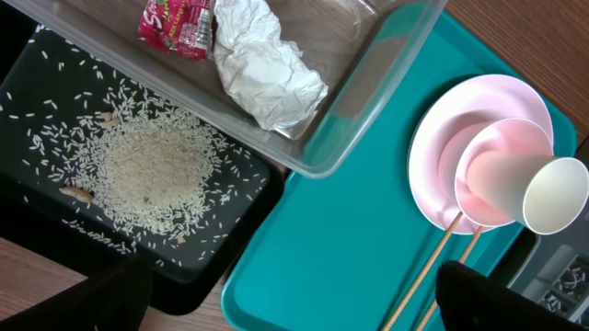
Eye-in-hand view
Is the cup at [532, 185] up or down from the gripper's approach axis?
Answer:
down
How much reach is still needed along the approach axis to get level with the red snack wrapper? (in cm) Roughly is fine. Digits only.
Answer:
21
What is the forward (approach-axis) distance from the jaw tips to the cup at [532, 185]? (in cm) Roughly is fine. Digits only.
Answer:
16
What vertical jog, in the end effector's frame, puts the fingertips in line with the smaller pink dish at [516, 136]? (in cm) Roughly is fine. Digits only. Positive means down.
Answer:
4
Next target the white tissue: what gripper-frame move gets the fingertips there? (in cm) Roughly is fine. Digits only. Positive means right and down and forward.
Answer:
[-2, -2, 19]
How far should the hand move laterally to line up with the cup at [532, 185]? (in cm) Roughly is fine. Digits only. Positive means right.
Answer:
22
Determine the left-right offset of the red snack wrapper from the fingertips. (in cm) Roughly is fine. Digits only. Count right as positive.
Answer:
-10
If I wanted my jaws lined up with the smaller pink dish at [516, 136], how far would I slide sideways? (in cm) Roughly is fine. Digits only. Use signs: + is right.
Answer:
25
